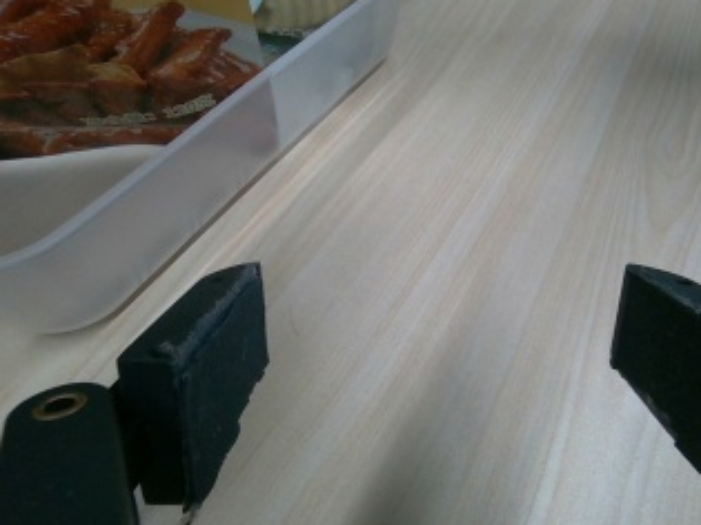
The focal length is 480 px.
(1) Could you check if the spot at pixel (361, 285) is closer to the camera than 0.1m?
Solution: no
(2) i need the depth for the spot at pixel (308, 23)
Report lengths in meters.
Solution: 0.246m
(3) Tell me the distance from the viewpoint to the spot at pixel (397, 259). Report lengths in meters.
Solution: 0.187m
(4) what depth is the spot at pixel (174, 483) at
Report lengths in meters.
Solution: 0.068m
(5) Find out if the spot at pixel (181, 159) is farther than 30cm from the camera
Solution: no
